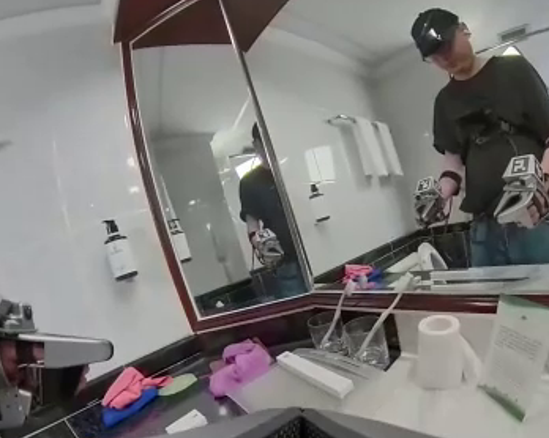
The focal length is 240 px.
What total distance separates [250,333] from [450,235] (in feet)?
5.347

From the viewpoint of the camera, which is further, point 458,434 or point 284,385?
point 284,385

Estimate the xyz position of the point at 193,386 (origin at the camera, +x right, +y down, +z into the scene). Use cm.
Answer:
(-22.5, 41.5, 50.0)

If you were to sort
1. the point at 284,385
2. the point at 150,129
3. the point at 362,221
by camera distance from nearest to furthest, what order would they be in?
1. the point at 284,385
2. the point at 150,129
3. the point at 362,221

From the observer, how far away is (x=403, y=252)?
1.452 meters

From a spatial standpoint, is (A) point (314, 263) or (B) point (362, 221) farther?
(B) point (362, 221)

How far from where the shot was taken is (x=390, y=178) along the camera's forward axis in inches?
60.71

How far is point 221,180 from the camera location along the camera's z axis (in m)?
0.708

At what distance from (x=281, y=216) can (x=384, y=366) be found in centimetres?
41.8

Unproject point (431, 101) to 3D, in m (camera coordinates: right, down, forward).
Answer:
(1.011, -0.857, 1.419)

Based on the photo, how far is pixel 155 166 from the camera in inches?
28.69

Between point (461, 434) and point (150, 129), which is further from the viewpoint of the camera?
point (150, 129)

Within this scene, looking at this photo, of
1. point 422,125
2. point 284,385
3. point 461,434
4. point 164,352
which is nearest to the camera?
point 461,434

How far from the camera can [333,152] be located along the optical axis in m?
1.270

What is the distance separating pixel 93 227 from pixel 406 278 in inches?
30.79

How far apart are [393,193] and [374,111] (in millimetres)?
638

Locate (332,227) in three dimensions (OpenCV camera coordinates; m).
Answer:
(0.272, 0.036, 1.121)

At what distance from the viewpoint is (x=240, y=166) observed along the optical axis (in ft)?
2.279

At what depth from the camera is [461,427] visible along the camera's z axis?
161 mm

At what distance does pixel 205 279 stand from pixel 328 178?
794 mm

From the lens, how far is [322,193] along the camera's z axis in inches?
40.76

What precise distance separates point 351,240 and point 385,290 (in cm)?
80.6

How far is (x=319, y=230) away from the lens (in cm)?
107.1
